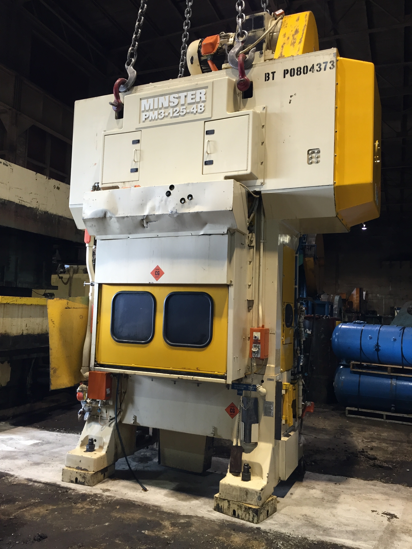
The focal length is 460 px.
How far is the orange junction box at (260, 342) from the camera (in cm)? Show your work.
Endpoints: (259, 327), (258, 358)
Actual size ≈ 26.4 cm
Apparent size = √((259 - 258)² + (358 - 327)²) = 31 px
Distance = focal length × actual size / apparent size = 460 × 26.4 / 31 = 391.7 cm
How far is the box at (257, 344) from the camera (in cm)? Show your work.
Endpoints: (259, 327), (258, 358)
Actual size ≈ 26.5 cm
Apparent size = √((259 - 258)² + (358 - 327)²) = 31 px
Distance = focal length × actual size / apparent size = 460 × 26.5 / 31 = 393.2 cm
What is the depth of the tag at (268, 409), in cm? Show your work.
Endpoints: (268, 401), (268, 416)
Actual size ≈ 13.0 cm
Apparent size = 416 - 401 = 15 px
Distance = focal length × actual size / apparent size = 460 × 13.0 / 15 = 398.7 cm
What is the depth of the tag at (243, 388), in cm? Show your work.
Endpoints: (231, 388), (256, 389)
Actual size ≈ 22.1 cm
Apparent size = √((256 - 231)² + (389 - 388)²) = 25 px
Distance = focal length × actual size / apparent size = 460 × 22.1 / 25 = 406.6 cm
